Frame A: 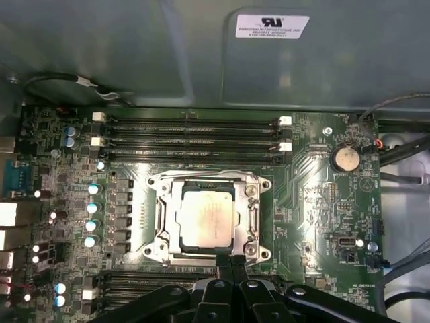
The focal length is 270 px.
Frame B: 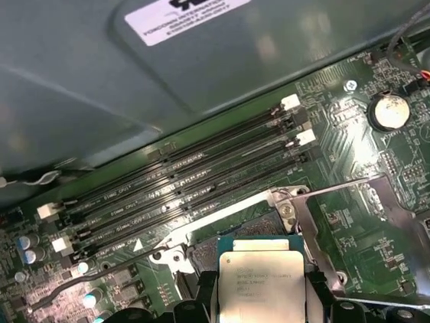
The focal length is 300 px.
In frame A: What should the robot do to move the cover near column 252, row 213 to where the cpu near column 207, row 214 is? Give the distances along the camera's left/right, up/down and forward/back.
3.5cm left, 0.1cm down and 0.2cm back
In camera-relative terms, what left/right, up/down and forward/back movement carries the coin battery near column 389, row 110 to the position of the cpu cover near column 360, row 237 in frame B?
1.4cm left, 7.4cm down and 0.6cm forward
